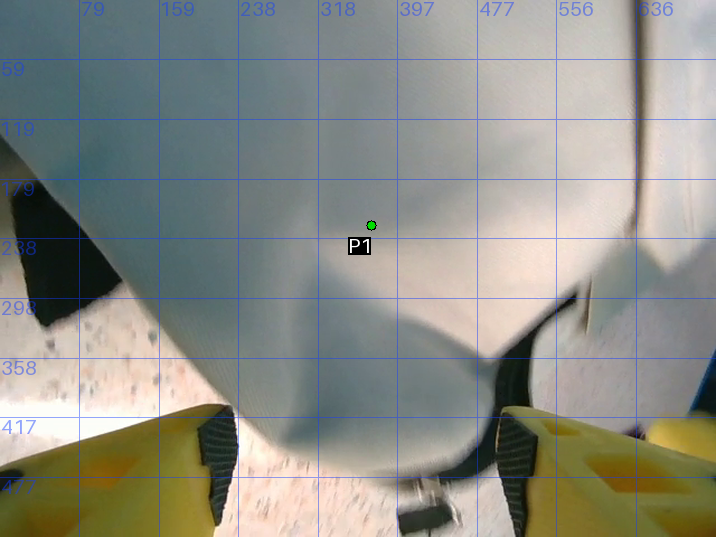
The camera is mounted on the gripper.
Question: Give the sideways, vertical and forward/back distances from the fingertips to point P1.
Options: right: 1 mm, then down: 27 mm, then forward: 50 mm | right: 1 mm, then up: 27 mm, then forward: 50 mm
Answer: right: 1 mm, then up: 27 mm, then forward: 50 mm

